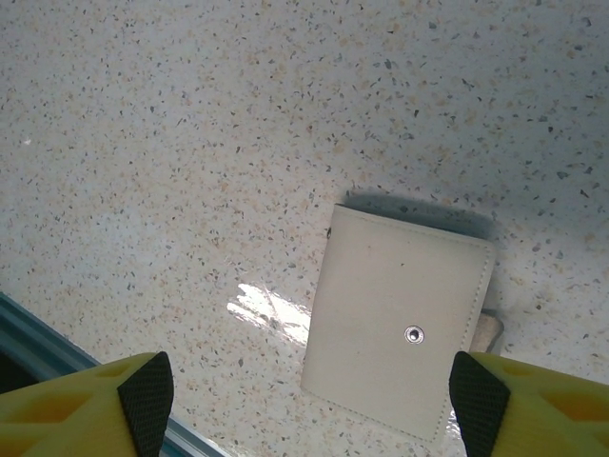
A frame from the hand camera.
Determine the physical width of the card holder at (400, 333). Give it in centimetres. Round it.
8 centimetres

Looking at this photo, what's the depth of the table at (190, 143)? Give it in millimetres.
238 millimetres

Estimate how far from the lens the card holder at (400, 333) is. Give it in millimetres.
180 millimetres

